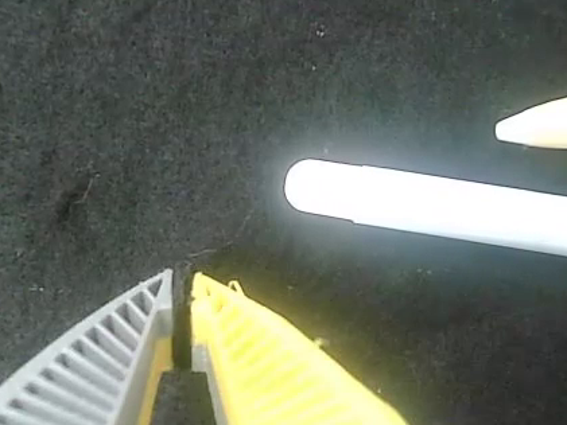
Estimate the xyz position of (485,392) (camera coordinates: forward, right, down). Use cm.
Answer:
(14.1, 4.5, 4.0)

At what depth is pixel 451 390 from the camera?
141 mm

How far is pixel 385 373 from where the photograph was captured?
0.142 m

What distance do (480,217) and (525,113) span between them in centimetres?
2.7

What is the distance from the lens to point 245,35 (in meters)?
0.143

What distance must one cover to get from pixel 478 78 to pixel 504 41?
0.011 meters

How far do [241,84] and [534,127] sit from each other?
0.066m

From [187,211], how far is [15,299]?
0.152ft

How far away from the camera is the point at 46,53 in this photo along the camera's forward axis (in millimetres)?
144

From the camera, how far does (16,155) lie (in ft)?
0.470

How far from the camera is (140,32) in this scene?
144 millimetres

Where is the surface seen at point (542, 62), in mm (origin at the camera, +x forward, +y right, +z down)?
(144, 59, -34)

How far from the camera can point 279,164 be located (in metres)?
0.143

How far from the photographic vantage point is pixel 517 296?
0.466ft

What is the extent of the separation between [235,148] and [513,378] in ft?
0.265

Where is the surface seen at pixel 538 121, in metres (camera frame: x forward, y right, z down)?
(0.141, 0.056, -0.020)

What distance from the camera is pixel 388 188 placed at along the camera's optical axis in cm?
13.7
